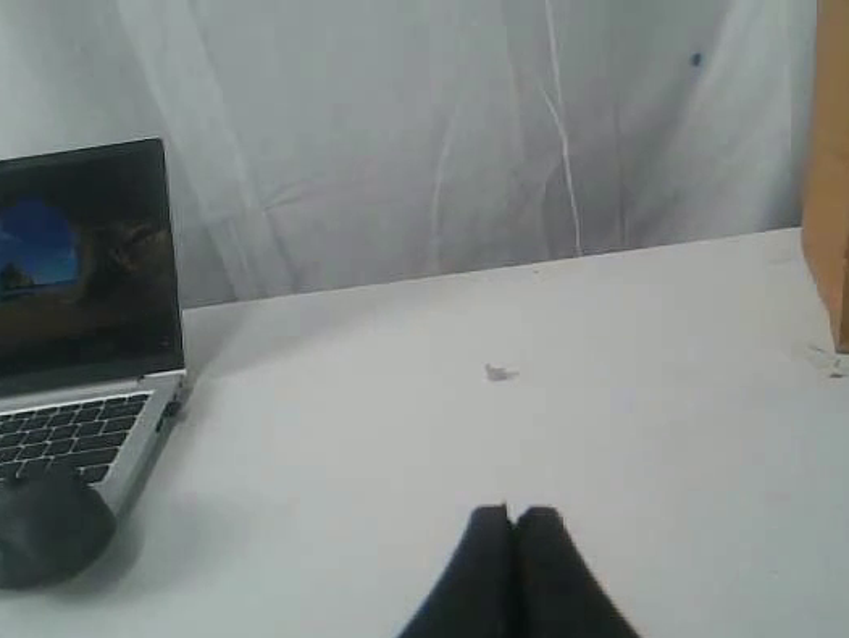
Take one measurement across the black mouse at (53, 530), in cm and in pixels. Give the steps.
True span ≈ 6.2 cm
Opposite edges: (53, 472), (53, 582)
Span in pixels = 582 - 472 = 110 px
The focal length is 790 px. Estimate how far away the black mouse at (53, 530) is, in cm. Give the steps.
Distance = focal length * true span / span in pixels = 790 * 6.2 / 110 = 44.5 cm
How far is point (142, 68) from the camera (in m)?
0.75
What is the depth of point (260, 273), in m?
0.87
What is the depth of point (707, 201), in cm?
81.9
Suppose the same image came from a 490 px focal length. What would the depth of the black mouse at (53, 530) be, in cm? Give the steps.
Distance = focal length * true span / span in pixels = 490 * 6.2 / 110 = 27.6 cm
